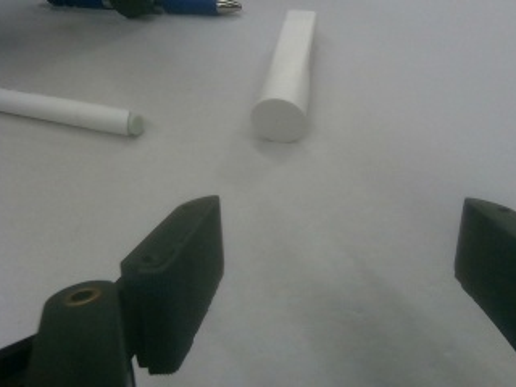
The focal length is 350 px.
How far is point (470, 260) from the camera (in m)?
0.092
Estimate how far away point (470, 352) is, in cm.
12.4
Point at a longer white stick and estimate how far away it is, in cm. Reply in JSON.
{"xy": [47, 105], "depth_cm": 17.9}
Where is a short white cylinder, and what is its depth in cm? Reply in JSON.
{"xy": [289, 73], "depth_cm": 16.9}
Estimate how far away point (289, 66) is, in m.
0.173
